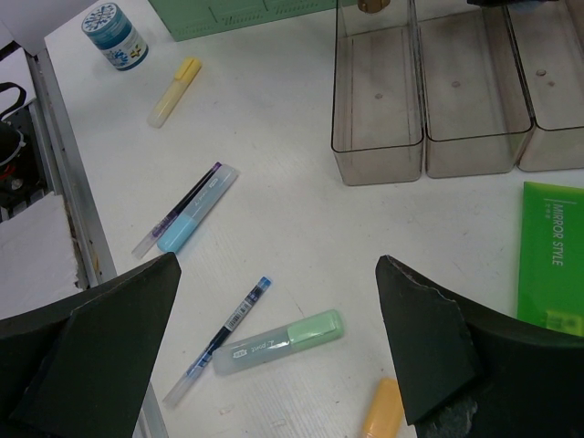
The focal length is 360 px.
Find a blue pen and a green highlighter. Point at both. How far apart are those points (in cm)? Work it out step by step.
Blue pen: pixel (219, 338), depth: about 32.7 cm
Green highlighter: pixel (279, 341), depth: about 30.2 cm
Gap across the image: about 5.6 cm
Depth gap = 32.7 - 30.2 = 2.5 cm
Straight-line distance = sqrt(gap across the image^2 + depth gap^2) = sqrt(5.6^2 + 2.5^2) = 6.1 cm
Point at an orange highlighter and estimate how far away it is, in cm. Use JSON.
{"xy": [384, 411], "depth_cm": 25.6}
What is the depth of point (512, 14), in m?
0.392
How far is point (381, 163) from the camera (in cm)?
32.1
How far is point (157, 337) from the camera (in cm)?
12.9
